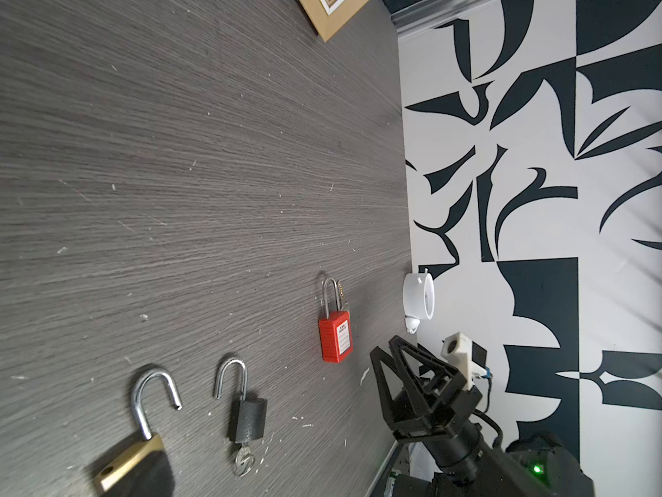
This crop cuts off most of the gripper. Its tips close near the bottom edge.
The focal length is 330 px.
Identify whether the shiny shackle at (158, 372) is left or right of the gripper in the image.
Hmm, left.
How far in front of the tool tip does the shiny shackle at (158, 372) sit along the gripper's axis, ignoring sideways offset?
The shiny shackle at (158, 372): 0.096 m.
how far left or right do the fingers have to go to be in line with the red padlock
0.018 m right, roughly.
Project the fingertip-to-red padlock vector onto the approach axis: how long is it?
Looks like 0.243 m.
